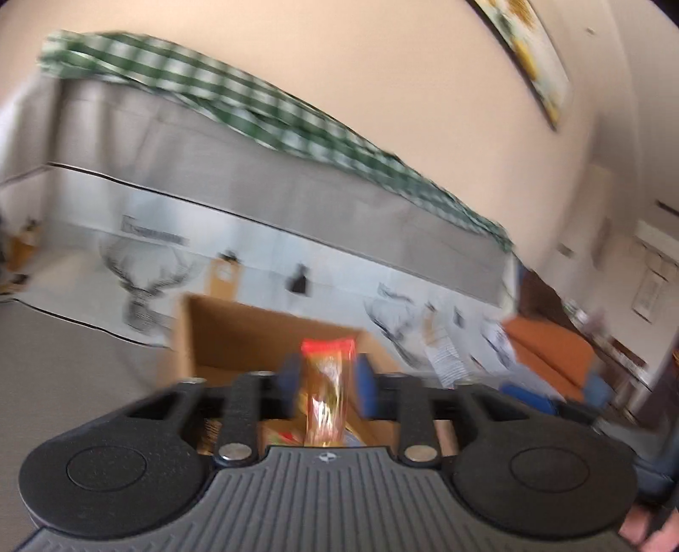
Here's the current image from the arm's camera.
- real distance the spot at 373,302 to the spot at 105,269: 61.8 centimeters.
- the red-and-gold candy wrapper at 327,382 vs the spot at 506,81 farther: The spot at 506,81.
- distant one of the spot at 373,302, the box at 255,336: The spot at 373,302.
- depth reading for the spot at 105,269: 45.0 centimeters.
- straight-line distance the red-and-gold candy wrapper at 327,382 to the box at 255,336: 27.1 centimeters.
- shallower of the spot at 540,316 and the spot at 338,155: The spot at 338,155.
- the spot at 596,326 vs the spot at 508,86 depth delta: 154.5 centimeters.
